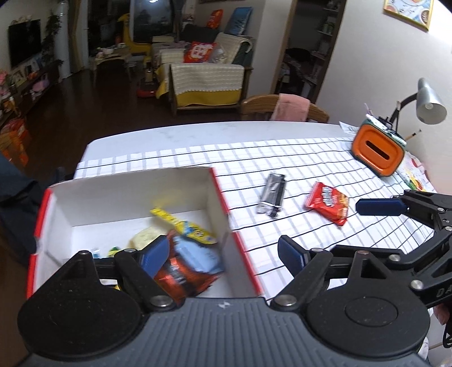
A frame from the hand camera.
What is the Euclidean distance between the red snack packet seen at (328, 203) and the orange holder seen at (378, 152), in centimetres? 34.7 centimetres.
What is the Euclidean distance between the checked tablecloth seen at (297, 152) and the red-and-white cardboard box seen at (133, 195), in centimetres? 46.5 centimetres.
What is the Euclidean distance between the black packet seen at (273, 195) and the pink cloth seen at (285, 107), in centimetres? 58.7 centimetres.
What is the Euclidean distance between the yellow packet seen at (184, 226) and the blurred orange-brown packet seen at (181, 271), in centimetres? 10.5 centimetres.
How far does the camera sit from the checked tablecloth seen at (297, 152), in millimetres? 591 millimetres.
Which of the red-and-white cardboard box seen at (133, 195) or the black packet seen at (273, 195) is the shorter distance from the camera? The red-and-white cardboard box.
